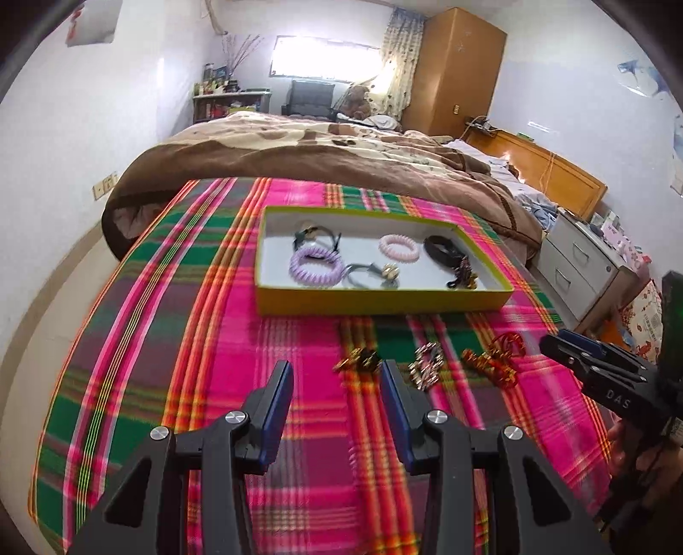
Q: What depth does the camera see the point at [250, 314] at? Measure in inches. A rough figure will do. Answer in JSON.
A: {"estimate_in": 8}
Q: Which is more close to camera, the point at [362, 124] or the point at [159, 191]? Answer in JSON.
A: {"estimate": "point at [159, 191]"}
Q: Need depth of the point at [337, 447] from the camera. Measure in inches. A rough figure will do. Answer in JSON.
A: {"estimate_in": 6}
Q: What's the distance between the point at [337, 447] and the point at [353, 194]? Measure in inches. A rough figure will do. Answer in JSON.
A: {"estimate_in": 16}
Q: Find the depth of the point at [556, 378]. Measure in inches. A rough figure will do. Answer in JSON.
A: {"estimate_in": 8}
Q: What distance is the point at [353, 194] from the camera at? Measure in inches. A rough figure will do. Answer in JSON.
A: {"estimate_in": 17}
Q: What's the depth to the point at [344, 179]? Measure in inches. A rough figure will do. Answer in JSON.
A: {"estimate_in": 29}
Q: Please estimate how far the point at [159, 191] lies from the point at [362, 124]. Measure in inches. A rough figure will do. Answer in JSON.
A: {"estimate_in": 90}
